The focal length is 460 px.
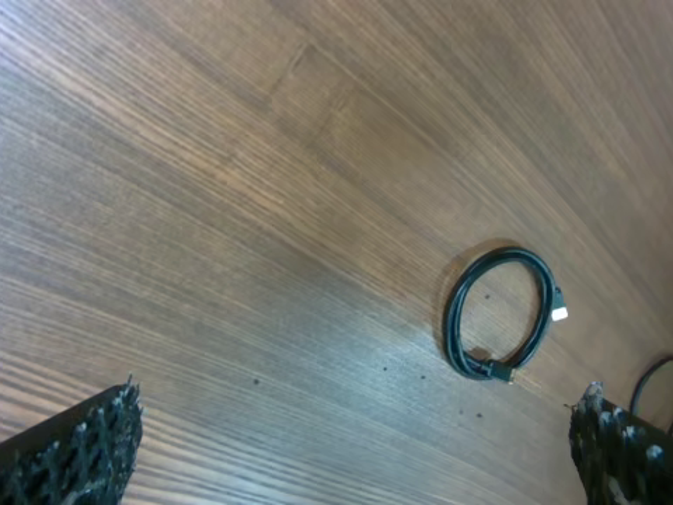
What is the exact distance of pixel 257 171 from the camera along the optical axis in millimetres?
262

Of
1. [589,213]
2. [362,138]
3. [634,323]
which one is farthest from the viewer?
[634,323]

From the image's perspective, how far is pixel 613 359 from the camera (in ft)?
1.500

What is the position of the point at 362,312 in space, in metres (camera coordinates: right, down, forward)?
(0.018, 0.041, 0.312)

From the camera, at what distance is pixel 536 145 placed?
350mm

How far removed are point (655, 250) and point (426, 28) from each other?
349 millimetres

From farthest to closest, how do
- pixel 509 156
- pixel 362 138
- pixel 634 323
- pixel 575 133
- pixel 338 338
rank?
pixel 634 323 → pixel 575 133 → pixel 509 156 → pixel 338 338 → pixel 362 138

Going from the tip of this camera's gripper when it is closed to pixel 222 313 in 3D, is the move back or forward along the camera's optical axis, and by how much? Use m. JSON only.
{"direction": "forward", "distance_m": 0.175}

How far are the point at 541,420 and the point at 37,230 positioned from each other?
0.431 m

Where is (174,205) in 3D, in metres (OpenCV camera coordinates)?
(-0.086, -0.025, 0.247)

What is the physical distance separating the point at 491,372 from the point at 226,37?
0.302 meters

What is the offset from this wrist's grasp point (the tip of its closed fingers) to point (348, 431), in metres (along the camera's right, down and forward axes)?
(0.004, 0.095, 0.233)

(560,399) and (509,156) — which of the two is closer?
(509,156)

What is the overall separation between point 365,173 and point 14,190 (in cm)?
18.4

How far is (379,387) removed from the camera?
13.05 inches

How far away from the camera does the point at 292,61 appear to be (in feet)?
0.847

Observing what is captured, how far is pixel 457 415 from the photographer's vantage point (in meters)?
0.373

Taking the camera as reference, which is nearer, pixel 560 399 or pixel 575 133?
pixel 575 133

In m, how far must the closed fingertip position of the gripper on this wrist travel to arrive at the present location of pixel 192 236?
0.185

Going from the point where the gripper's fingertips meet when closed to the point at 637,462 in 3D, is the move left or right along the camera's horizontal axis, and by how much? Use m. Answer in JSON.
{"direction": "right", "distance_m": 0.045}

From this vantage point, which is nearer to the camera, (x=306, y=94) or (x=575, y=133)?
(x=306, y=94)

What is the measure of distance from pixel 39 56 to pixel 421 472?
1.219ft

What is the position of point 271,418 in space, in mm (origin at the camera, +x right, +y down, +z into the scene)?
(-42, 108, 298)

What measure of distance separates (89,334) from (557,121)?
35.8 cm

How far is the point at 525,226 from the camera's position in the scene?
362 millimetres

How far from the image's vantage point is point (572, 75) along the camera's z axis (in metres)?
0.352

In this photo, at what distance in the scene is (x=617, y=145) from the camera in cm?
39.3
